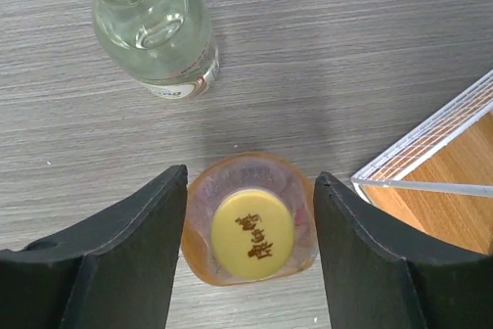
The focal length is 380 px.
- To approach the yellow cap at (x=252, y=223) from the side facing the labelled bottle at (x=153, y=27), do I come in from the right or left, in the camera view?
A. left
B. right
- A
- From the camera's view, which side of the labelled bottle at (x=153, y=27) faces away from the yellow cap at (x=252, y=223), left or right, so a sideways reach there won't hit the yellow cap at (x=252, y=223)?
A. left
B. right
- A
- Trimming the image from the top edge downward, which of the yellow cap at (x=252, y=223) or the labelled bottle at (x=153, y=27) stays visible longer?
A. the labelled bottle
B. the yellow cap
- B
